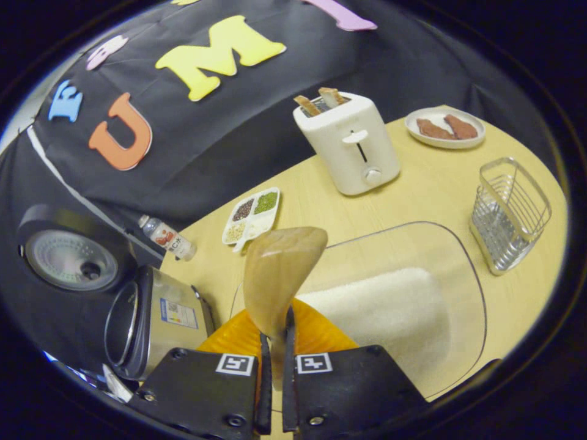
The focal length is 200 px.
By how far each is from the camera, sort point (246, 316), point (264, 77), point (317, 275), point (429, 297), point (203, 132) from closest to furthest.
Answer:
point (246, 316) → point (429, 297) → point (317, 275) → point (264, 77) → point (203, 132)

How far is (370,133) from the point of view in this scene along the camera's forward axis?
241mm

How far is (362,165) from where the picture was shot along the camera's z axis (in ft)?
0.919

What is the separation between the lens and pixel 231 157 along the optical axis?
594mm

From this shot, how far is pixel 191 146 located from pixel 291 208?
1.421 feet

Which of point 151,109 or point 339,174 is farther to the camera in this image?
point 151,109

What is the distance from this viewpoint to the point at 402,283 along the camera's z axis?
0.204 meters

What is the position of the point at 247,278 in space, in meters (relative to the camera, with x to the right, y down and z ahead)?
(-0.020, 0.030, 0.082)

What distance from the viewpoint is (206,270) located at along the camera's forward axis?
0.434 m

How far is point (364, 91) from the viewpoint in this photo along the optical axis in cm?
45.1

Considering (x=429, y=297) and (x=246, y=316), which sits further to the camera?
(x=429, y=297)

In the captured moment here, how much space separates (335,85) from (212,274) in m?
0.684

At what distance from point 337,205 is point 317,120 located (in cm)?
17.7

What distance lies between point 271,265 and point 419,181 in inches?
12.85

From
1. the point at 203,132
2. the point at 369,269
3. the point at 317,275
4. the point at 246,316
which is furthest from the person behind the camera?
the point at 203,132

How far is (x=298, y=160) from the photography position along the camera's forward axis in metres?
0.619

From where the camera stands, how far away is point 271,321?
0.297 feet

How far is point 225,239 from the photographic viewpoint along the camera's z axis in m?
0.461

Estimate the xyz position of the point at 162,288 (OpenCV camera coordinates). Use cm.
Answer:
(-19.6, 11.9, 23.3)

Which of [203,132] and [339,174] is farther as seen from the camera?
[203,132]

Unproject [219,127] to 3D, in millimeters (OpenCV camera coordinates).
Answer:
(-225, -335, 522)

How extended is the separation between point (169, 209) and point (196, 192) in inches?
6.63
